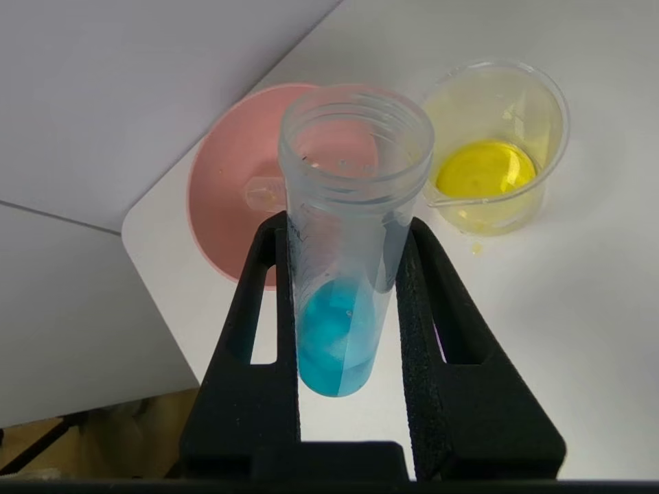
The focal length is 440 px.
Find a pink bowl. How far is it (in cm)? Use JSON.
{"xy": [235, 156], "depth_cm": 35.9}
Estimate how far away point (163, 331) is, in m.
0.739
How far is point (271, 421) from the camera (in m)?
0.071
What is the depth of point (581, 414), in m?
0.286
